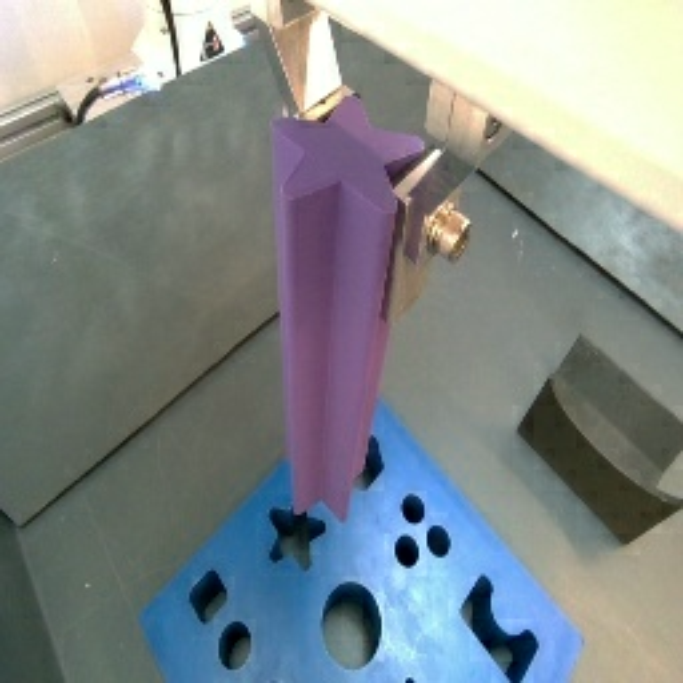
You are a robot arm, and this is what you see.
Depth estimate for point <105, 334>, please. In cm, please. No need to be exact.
Around 39 centimetres
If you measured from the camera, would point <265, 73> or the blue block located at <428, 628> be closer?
The blue block located at <428, 628>
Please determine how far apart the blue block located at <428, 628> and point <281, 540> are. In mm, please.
Around 134 millimetres
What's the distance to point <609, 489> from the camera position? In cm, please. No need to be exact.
Around 37 centimetres
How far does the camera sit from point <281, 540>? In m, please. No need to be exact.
Around 0.36 metres
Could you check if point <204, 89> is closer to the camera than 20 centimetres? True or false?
False
